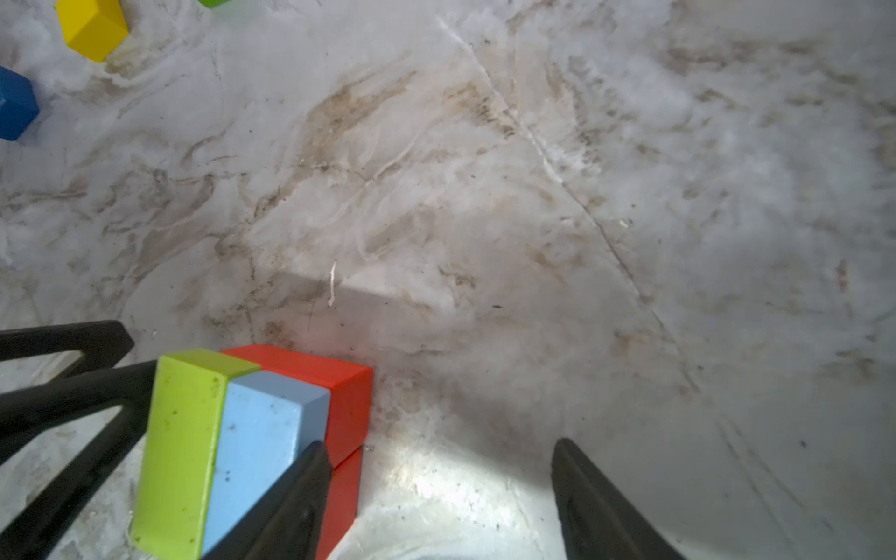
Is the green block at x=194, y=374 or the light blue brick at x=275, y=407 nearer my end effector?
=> light blue brick
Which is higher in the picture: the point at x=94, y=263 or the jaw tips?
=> the point at x=94, y=263
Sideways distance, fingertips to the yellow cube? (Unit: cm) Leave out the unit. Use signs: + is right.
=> -19.3
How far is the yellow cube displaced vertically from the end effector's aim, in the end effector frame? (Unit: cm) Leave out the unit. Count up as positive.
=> +12.9
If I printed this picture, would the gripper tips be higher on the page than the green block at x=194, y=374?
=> no
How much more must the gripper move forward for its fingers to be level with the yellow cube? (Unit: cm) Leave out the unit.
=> 15.8
